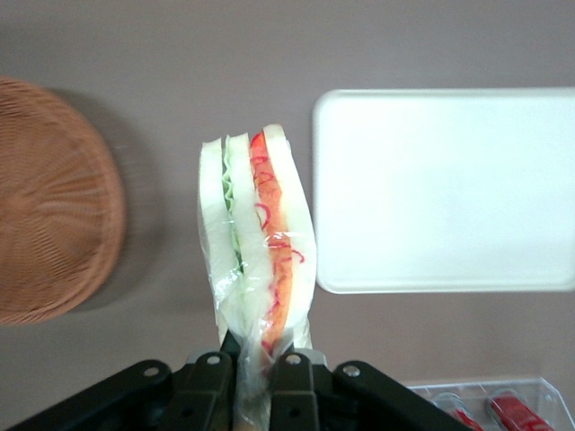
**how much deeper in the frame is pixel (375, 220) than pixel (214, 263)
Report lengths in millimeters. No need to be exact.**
The difference in camera distance, pixel (375, 220) minus pixel (214, 263), is 313 millimetres.

